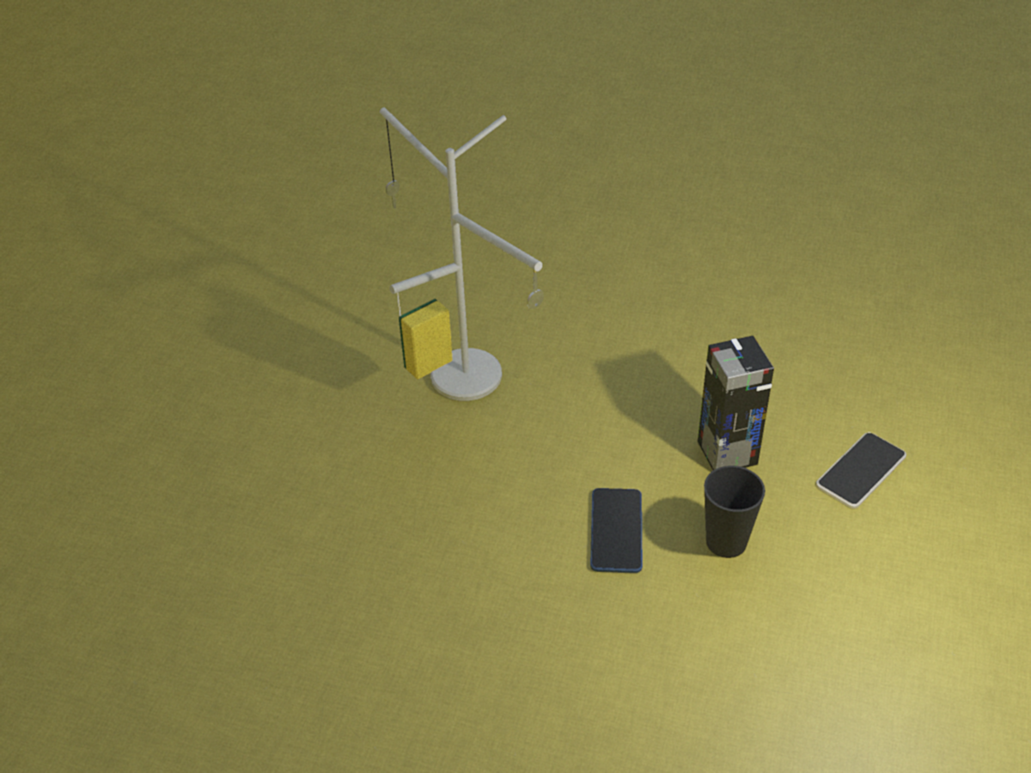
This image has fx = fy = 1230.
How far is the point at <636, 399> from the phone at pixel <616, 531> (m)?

about 0.27 m

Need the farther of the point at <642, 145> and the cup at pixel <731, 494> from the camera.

the point at <642, 145>

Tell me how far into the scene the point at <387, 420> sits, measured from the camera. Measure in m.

about 1.88 m

